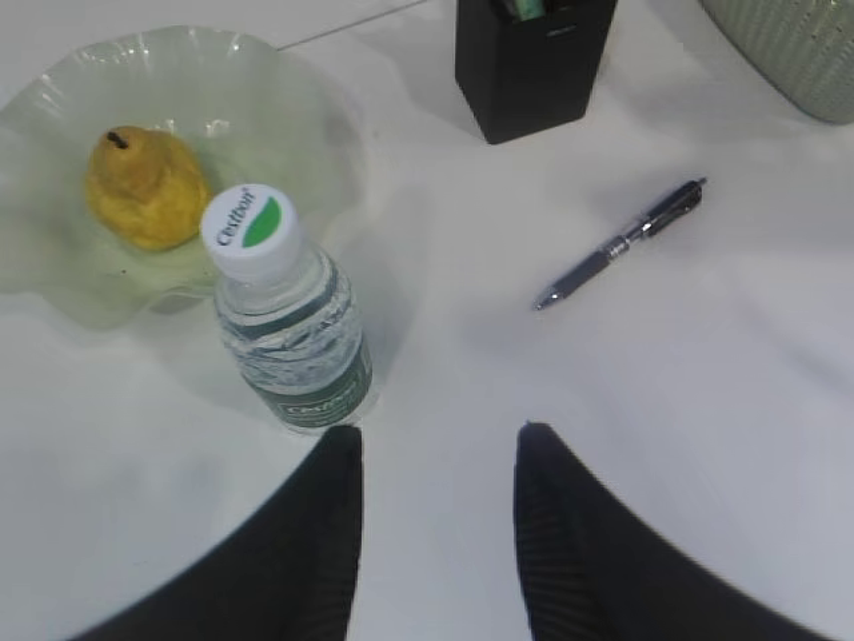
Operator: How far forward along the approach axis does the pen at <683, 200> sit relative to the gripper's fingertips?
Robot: 31.6 centimetres from the fingertips.
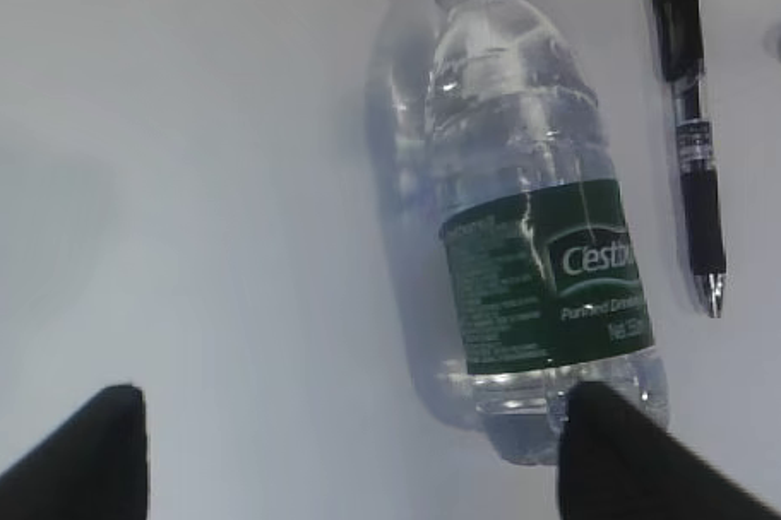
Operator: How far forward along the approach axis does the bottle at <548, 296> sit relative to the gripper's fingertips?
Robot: 12.7 centimetres from the fingertips.
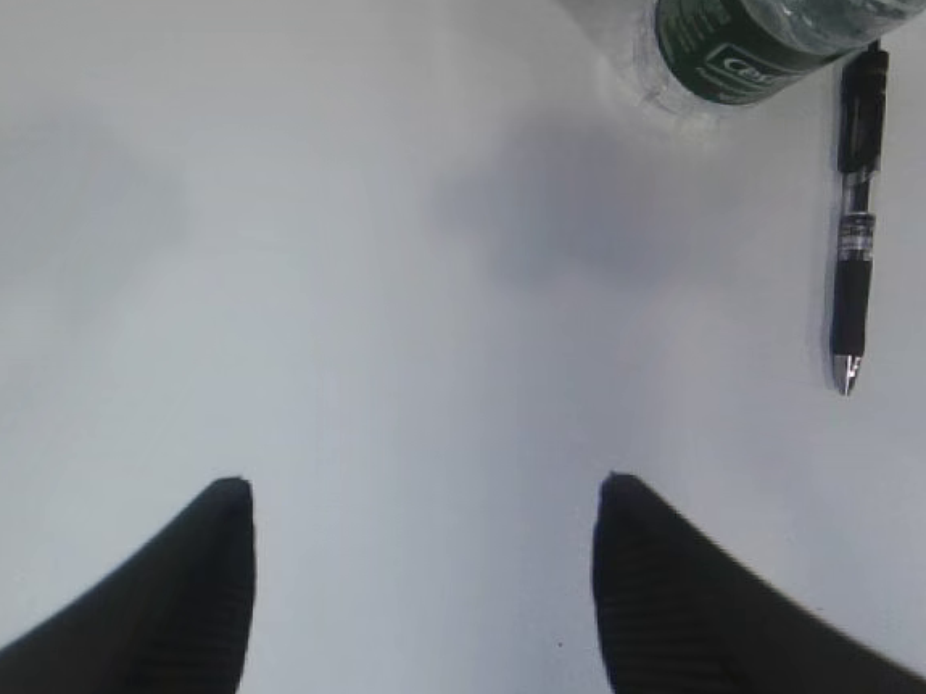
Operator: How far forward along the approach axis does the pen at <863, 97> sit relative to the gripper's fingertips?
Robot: 23.2 centimetres from the fingertips.
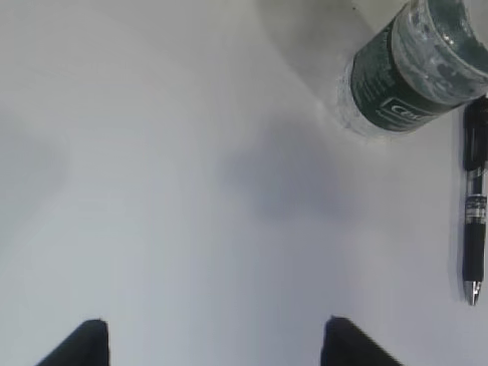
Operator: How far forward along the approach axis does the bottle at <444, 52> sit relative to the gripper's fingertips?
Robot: 13.6 centimetres from the fingertips.
